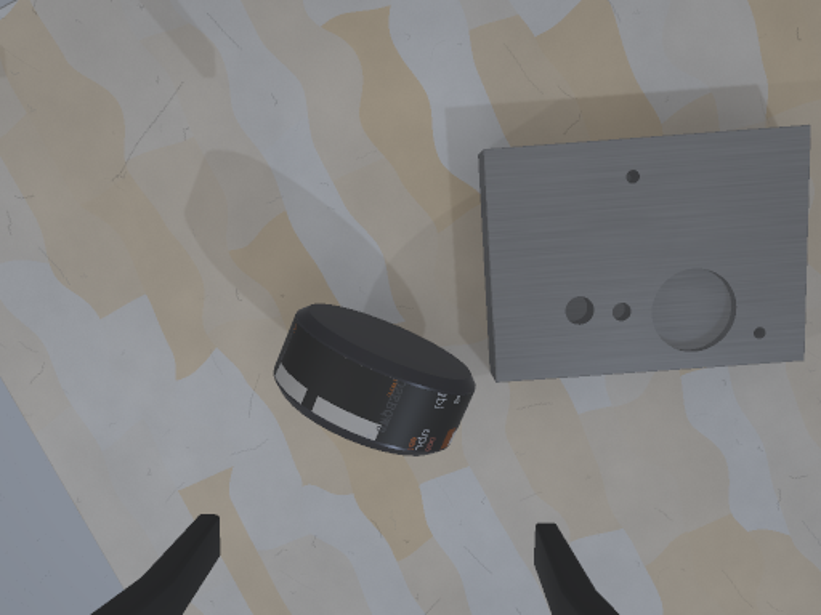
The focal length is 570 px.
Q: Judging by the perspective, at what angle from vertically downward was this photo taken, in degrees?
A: 8 degrees.
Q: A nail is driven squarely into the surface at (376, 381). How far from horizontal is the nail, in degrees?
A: 89 degrees.
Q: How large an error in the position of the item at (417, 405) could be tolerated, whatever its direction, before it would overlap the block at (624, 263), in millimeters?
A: 16 mm.
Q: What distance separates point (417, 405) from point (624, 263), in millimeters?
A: 125 mm.
